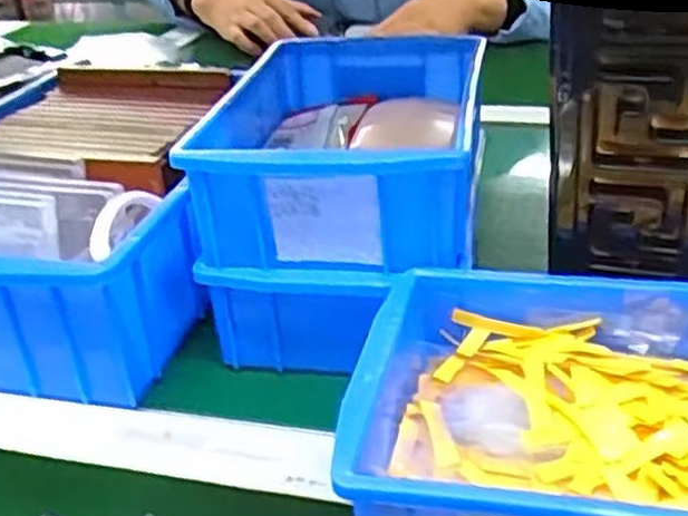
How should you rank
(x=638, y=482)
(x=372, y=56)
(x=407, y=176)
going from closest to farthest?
(x=638, y=482)
(x=407, y=176)
(x=372, y=56)

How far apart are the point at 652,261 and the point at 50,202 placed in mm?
302

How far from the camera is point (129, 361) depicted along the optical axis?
40.3 centimetres

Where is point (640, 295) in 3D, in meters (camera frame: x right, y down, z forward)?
(0.124, 0.016, 0.349)

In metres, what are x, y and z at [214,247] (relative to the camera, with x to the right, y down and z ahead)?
(-0.061, -0.005, 0.396)

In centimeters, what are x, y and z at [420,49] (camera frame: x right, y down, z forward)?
(4.7, -12.8, 51.5)

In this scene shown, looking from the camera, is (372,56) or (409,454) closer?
(409,454)

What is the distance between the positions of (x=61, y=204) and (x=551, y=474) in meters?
0.301

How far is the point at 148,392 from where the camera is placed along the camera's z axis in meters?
0.423

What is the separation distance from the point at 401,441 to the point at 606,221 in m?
0.125

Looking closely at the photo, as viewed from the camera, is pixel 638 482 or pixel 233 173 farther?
pixel 233 173

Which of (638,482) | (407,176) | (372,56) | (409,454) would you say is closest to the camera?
(638,482)

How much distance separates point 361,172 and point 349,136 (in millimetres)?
112

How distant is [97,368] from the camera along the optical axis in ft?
1.319

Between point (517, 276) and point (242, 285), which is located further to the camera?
point (242, 285)

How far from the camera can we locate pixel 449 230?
37.2cm

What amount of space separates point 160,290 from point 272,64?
0.168 metres

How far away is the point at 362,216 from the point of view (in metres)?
0.372

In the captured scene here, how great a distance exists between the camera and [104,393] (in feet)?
1.343

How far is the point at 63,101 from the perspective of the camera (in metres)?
0.604

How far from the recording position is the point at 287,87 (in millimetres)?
528

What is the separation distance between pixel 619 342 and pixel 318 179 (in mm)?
148

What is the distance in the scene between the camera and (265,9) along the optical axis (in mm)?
928
